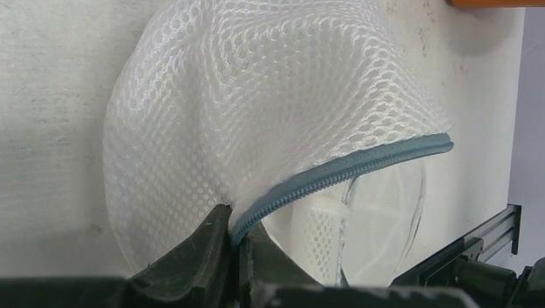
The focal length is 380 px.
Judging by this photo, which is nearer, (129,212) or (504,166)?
(129,212)

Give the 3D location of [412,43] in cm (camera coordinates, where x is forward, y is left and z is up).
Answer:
(36.3, -12.9, 10.2)

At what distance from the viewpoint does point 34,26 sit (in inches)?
5.53

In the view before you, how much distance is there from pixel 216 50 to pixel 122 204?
75 millimetres

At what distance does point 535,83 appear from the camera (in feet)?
2.192

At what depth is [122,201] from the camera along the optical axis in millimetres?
154

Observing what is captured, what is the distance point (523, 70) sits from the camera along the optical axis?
67.8 centimetres

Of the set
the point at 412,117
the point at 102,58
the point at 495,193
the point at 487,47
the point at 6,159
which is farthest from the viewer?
the point at 495,193

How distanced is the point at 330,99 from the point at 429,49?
32.4cm

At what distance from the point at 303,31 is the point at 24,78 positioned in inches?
4.19

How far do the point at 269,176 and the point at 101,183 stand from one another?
93 mm

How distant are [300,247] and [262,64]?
11.1 cm

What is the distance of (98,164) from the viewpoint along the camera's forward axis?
0.531ft

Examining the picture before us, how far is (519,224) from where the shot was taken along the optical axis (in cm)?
70.7

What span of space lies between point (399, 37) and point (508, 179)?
1.456 feet

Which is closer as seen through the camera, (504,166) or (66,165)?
(66,165)

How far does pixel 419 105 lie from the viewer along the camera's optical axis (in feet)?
0.355

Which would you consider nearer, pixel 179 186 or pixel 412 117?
pixel 412 117

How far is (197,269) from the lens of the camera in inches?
3.21

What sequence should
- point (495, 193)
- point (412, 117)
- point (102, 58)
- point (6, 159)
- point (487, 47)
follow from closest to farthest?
1. point (412, 117)
2. point (6, 159)
3. point (102, 58)
4. point (487, 47)
5. point (495, 193)

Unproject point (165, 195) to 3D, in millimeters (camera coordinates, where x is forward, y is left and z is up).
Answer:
(150, 43, -17)

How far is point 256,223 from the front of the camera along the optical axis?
11.5 cm

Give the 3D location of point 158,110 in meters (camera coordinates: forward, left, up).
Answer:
(0.147, 0.045, 0.017)
